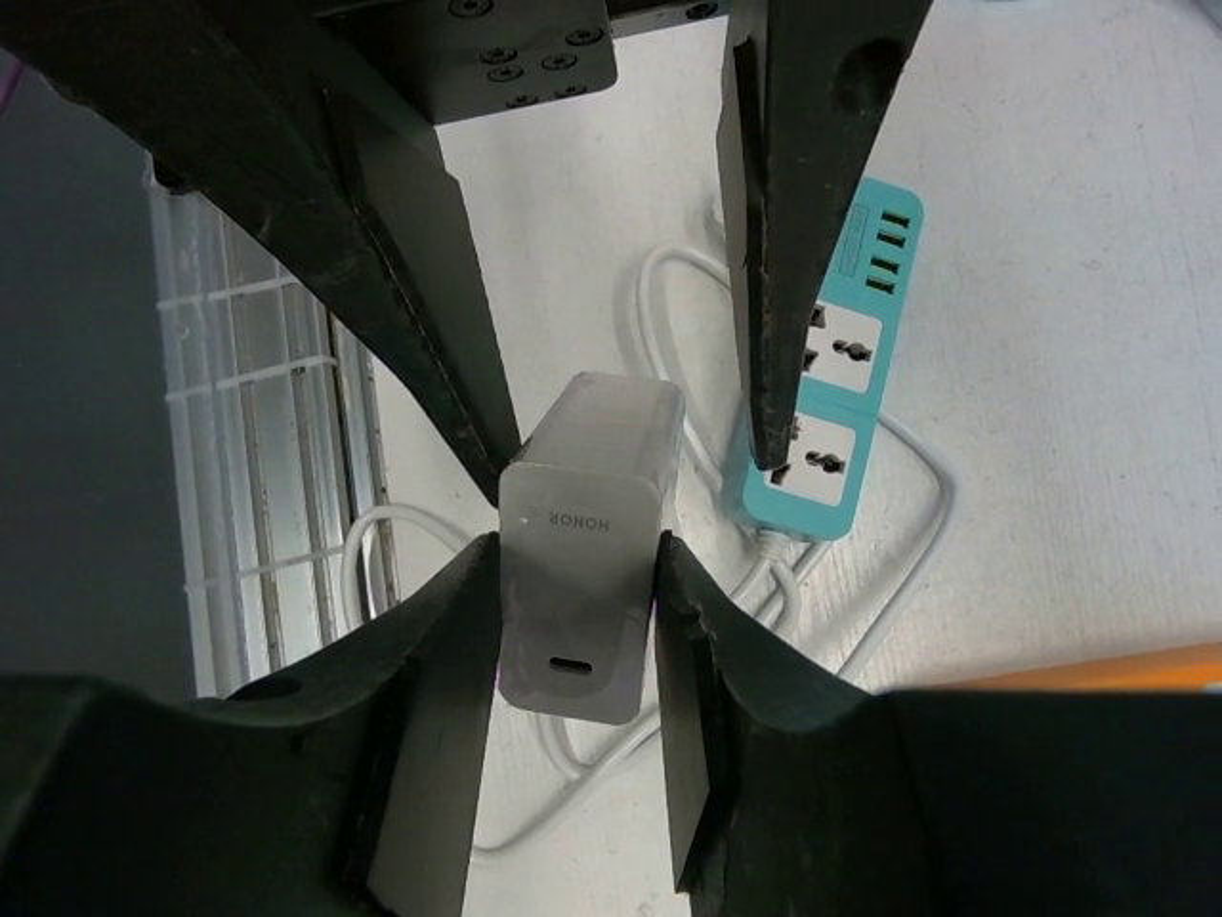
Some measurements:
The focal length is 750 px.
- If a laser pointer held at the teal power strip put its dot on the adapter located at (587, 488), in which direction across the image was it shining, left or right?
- Left.
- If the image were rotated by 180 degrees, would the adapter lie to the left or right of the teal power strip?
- Right.
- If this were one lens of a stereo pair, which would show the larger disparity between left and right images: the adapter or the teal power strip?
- The adapter.
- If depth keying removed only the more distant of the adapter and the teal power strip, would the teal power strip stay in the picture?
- No.
